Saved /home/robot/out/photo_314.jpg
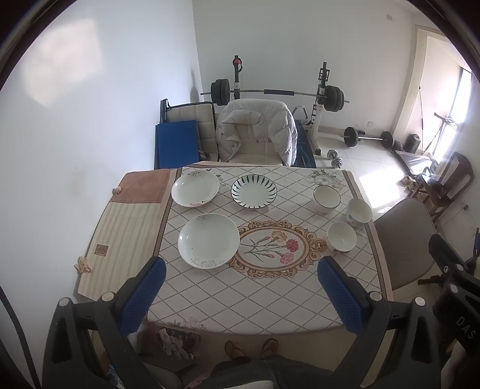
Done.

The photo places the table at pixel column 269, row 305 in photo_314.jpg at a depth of 19 inches.
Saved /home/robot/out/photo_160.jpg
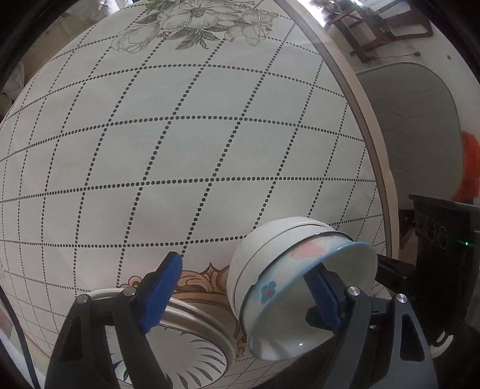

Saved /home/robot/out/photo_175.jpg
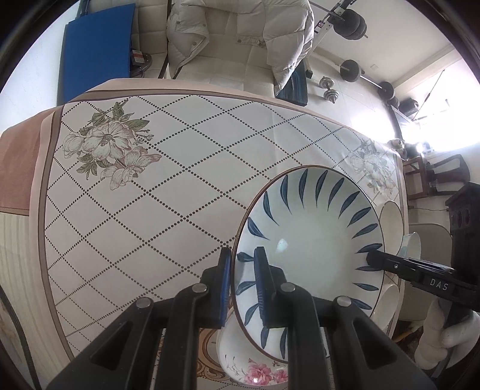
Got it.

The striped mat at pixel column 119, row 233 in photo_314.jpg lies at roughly 26 inches from the camera.
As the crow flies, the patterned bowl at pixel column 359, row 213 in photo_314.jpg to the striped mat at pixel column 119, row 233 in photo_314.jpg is 39 inches.
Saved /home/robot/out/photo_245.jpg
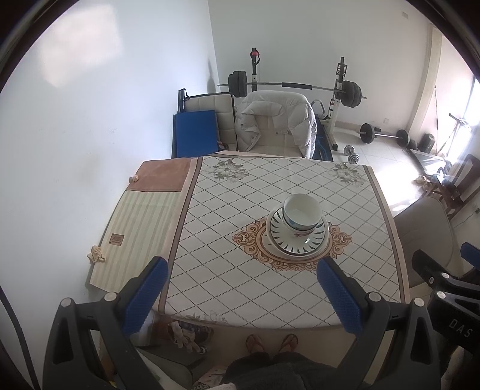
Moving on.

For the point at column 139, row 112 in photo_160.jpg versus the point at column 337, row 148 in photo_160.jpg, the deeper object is the point at column 337, row 148 in photo_160.jpg.
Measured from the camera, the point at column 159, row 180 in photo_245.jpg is 31 inches away.
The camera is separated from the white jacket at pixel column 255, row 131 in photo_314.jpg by 49 inches.
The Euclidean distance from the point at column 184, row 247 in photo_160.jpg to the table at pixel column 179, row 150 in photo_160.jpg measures 4 inches.
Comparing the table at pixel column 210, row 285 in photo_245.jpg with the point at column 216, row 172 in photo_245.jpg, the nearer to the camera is the table at pixel column 210, row 285 in photo_245.jpg.
